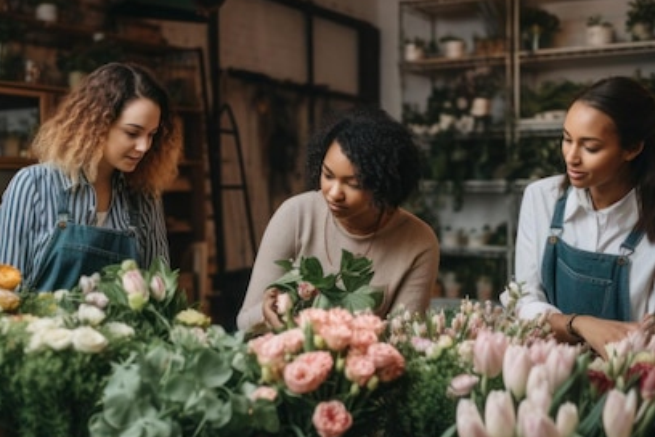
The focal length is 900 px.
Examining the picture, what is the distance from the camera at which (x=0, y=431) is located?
1549 mm

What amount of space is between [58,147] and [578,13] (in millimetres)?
5711

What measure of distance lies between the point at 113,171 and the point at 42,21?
2.60 metres

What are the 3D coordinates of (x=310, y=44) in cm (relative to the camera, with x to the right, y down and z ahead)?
(-14, -143, 746)

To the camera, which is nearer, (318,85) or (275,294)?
(275,294)

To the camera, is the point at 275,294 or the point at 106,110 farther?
the point at 106,110

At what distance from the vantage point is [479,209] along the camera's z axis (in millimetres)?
7560

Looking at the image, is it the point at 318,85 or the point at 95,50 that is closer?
the point at 95,50

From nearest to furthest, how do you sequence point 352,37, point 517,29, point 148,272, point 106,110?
point 148,272 → point 106,110 → point 517,29 → point 352,37

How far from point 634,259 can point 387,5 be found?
6445mm

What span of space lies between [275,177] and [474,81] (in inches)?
67.2

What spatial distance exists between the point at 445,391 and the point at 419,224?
3.55ft

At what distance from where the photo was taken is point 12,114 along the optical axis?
173 inches

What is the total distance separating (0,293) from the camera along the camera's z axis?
5.20 ft

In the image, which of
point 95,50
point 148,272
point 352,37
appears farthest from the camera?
point 352,37

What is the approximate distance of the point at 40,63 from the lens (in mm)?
4853

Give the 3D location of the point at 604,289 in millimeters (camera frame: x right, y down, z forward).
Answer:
(717, 186, 2334)

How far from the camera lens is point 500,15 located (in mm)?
7210

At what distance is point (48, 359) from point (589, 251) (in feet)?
4.98

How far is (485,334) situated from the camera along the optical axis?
133cm

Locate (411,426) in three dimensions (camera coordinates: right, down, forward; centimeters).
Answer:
(13, 33, 142)

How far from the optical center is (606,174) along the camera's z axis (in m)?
2.18

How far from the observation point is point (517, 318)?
170 cm
